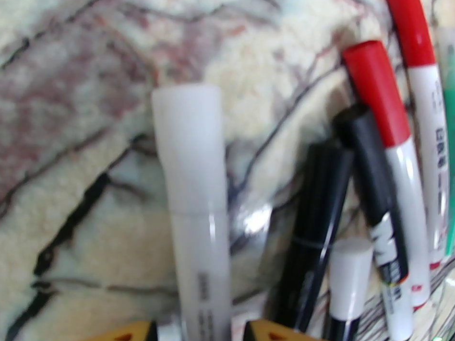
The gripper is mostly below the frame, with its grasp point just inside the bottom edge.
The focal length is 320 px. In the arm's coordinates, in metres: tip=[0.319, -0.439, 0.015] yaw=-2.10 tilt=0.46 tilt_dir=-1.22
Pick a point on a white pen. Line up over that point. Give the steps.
White pen: at (205, 284)
Spot straight below the gripper: (185, 322)
Gap right in the picture ≈ 0.003 m
Gap up in the picture ≈ 0.018 m
Picture right, in the arm's axes = (cos(yaw), sin(yaw)) = (cos(-2.10), sin(-2.10)) = (-0.505, -0.863)
Picture up, in the arm's axes = (-sin(yaw), cos(yaw)) = (0.863, -0.505)
Move = gap right × picture right + gap up × picture up = 0.003 × (-0.505, -0.863) + 0.018 × (0.863, -0.505) = (0.014, -0.012) m
Goal = tip + move = (0.319, -0.439) + (0.014, -0.012) = (0.333, -0.451) m
Distance to move = √(0.014² + (-0.012)²) = 0.018 m
Lined up to begin with (within 0.02 m)? 0.018 < 0.02, so yes
